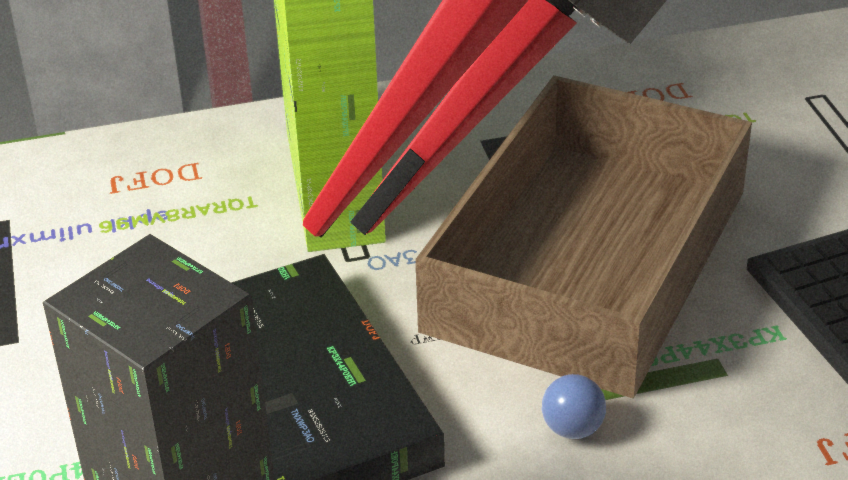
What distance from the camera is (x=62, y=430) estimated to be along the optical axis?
1.006 m

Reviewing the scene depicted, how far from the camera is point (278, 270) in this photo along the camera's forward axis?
1.076 m

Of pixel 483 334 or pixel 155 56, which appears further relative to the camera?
pixel 155 56

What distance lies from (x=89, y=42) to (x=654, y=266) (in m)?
1.714

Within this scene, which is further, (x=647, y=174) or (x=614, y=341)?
(x=647, y=174)

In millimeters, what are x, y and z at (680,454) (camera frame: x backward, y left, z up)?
(-976, -158, -132)

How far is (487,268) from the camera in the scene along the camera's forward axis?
3.655 ft

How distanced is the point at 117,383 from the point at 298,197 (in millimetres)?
447

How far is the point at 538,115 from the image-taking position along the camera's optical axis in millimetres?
1168

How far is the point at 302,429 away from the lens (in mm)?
959

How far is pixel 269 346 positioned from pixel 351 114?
169mm

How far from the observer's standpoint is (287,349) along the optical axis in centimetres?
101.4

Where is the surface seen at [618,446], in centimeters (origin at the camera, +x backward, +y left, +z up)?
(-98.3, -12.0, -12.8)

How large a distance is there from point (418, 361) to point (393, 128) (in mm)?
555

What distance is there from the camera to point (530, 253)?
3.693ft

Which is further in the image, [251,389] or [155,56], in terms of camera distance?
[155,56]

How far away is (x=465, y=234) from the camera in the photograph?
1.089 meters
